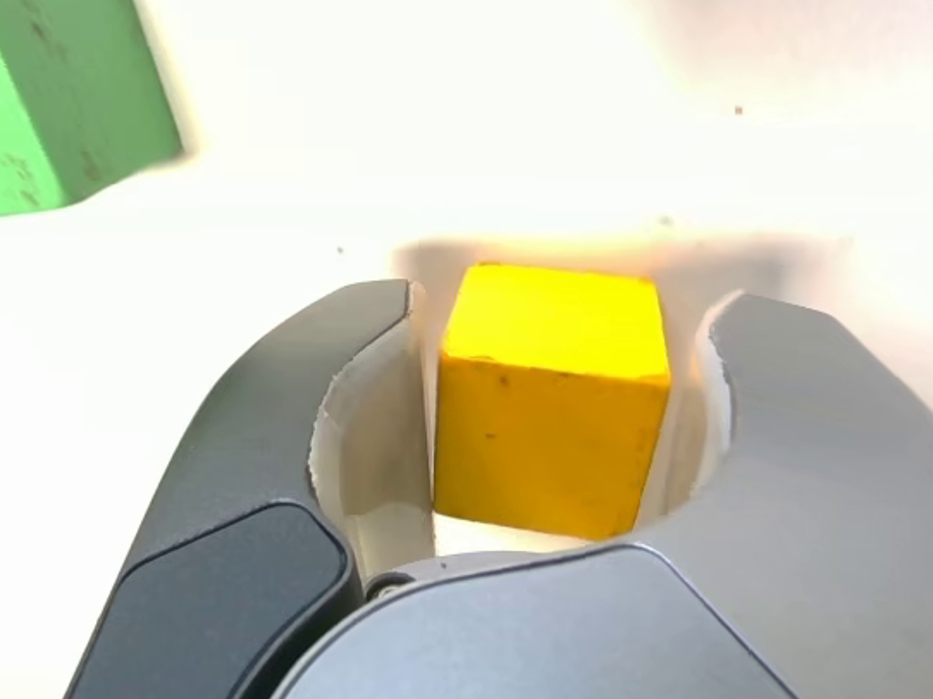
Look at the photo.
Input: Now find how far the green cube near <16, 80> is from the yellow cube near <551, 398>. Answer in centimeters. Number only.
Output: 10.2
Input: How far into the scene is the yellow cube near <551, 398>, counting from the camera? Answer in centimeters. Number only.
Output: 11.1
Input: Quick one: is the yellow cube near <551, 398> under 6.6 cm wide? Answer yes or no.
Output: Yes.
